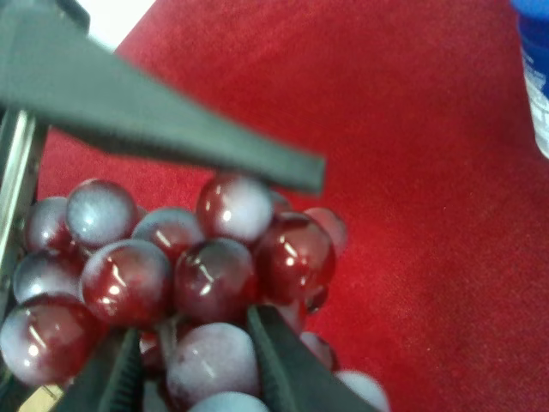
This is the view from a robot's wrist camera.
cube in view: No.
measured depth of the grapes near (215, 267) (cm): 9.9
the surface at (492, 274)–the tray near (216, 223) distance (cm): Can't see any tray.
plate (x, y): Not in this picture.
